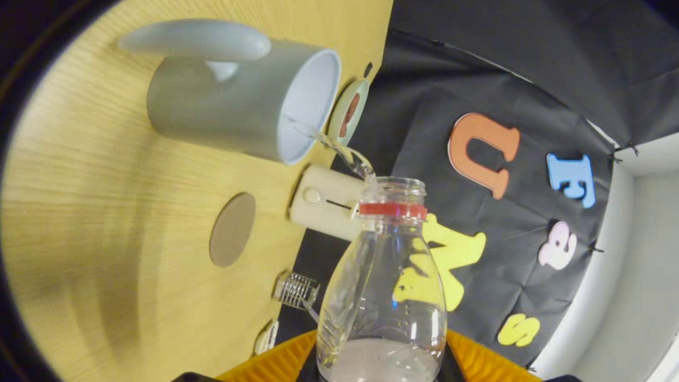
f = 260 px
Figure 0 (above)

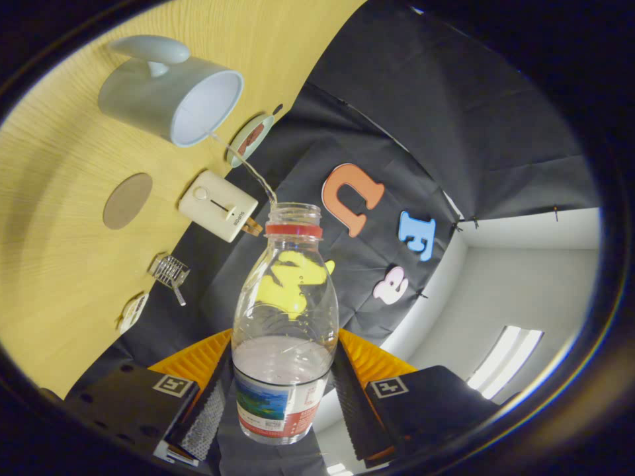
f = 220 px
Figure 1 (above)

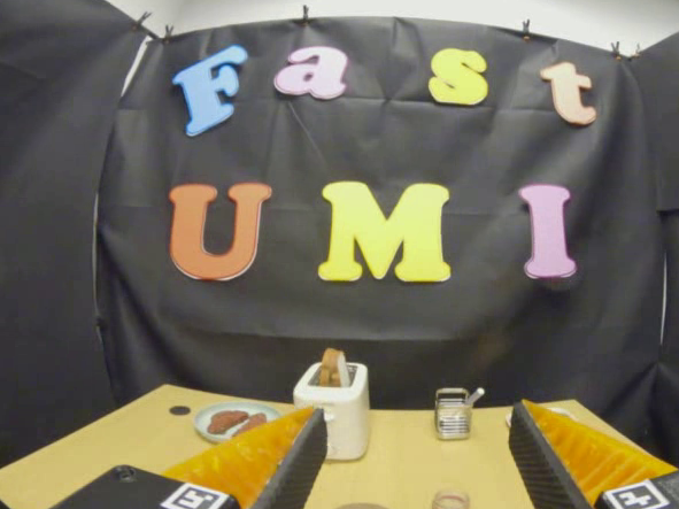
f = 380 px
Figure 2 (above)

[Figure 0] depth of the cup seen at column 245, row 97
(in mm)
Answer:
Depth: 96mm.
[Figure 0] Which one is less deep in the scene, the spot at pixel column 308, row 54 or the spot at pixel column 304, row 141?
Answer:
The spot at pixel column 308, row 54, I think.
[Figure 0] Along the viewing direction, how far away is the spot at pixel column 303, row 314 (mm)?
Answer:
That's 813mm.
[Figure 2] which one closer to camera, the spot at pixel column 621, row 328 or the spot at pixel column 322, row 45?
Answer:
The spot at pixel column 621, row 328 is closer.
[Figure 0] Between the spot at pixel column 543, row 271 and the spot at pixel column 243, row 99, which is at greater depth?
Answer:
It's the spot at pixel column 543, row 271.
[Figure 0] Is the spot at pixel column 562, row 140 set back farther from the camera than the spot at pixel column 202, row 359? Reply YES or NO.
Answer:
YES
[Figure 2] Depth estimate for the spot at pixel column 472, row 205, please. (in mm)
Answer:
Maybe 967mm.
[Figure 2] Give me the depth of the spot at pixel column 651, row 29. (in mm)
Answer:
Estimated at 924mm.
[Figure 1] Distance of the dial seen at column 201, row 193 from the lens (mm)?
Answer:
The dial seen at column 201, row 193 sits about 384mm away.
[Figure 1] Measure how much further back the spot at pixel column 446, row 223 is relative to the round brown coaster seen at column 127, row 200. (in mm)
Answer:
The spot at pixel column 446, row 223 is farther by 1159mm.
